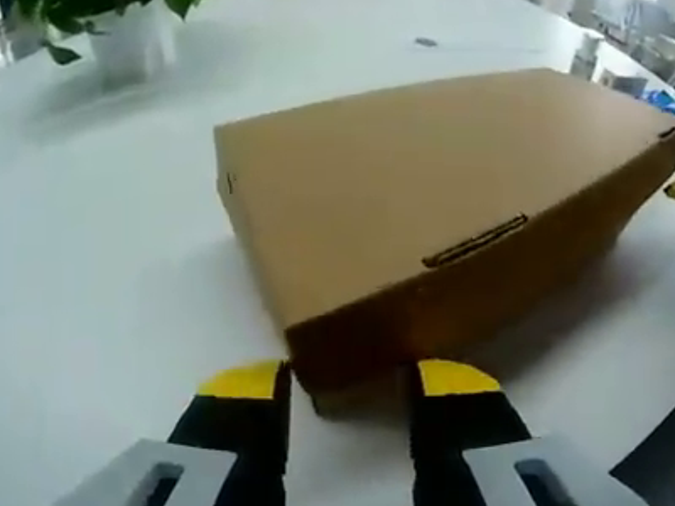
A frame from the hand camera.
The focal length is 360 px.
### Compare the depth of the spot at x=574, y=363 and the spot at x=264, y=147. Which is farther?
The spot at x=574, y=363

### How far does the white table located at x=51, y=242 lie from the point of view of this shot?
251 mm

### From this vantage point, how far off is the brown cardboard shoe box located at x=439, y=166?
126 mm

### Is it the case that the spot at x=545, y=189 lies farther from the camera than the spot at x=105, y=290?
No

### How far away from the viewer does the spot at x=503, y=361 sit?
196 mm

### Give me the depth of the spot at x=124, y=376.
188 mm

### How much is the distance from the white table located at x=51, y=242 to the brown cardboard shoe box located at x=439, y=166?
328 mm

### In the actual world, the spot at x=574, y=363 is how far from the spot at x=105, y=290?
330 mm

